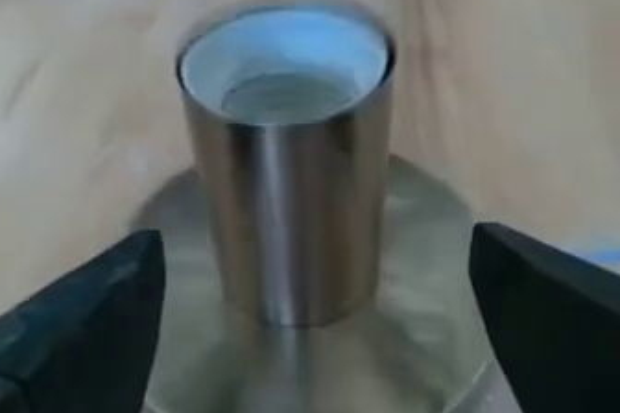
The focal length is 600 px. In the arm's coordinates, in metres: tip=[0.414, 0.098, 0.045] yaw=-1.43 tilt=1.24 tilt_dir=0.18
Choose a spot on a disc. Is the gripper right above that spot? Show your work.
Disc: pixel (292, 408)
Where the gripper would land: (335, 395)
Offset right in the picture ≈ -0.010 m
Offset up in the picture ≈ -0.003 m
Picture right, in the arm's axes = (cos(yaw), sin(yaw)) = (cos(-1.43), sin(-1.43)) = (0.140, -0.990)
Picture up, in the arm's axes = (-sin(yaw), cos(yaw)) = (0.990, 0.140)
Move = offset right × picture right + offset up × picture up = -0.010 × (0.140, -0.990) + (-0.003) × (0.990, 0.140) = (-0.004, 0.009) m
Target = tip + move = (0.414, 0.098) + (-0.004, 0.009) = (0.410, 0.107) m
Length of the move = √((-0.004)² + 0.009²) = 0.010 m
Lined up (within 0.02 m)? 0.010 < 0.02, so yes
